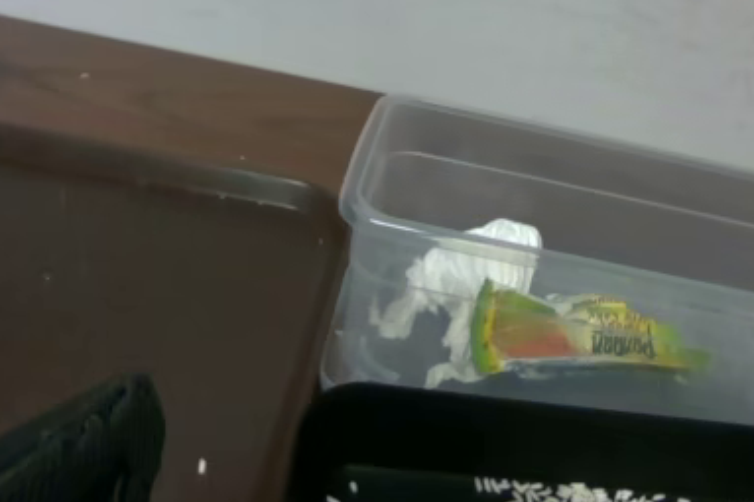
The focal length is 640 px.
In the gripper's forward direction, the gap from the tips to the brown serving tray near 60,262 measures 21.2 centimeters.
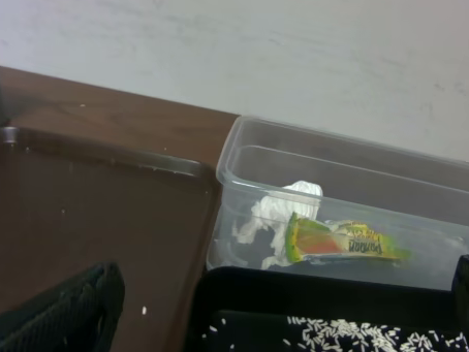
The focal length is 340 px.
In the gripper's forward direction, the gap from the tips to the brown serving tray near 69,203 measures 21.2 centimeters.
